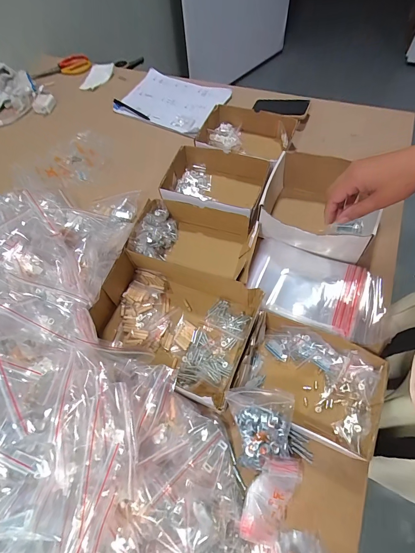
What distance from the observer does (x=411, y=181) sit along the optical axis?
37.7 centimetres

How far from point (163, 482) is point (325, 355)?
1.024 ft

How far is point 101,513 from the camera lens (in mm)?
363

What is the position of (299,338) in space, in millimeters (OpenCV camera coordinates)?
(157, 105, 522)

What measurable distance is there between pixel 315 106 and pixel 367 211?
507 millimetres

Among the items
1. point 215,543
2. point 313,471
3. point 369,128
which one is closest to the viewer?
point 215,543

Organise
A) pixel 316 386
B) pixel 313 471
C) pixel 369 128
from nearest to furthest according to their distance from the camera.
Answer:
pixel 313 471
pixel 316 386
pixel 369 128

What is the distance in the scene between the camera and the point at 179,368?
1.712 ft

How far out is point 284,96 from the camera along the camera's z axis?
2.642 ft

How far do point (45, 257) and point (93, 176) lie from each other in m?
0.317

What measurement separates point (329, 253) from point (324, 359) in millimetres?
206

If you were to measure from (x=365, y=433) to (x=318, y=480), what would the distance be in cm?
9.9

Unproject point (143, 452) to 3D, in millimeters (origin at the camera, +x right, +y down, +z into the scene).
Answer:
(-90, 249, 433)

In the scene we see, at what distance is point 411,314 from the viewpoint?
1.603 ft

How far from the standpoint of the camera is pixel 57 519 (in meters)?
0.333

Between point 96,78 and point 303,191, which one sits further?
point 96,78

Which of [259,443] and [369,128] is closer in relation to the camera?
[259,443]

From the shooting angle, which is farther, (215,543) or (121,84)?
(121,84)

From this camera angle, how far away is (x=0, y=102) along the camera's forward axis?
0.899m

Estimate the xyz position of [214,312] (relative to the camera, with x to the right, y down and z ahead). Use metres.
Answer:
(0.014, 0.068, 0.578)

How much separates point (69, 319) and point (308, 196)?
0.561 metres

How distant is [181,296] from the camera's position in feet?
1.985

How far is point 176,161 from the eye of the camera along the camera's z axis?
2.325ft
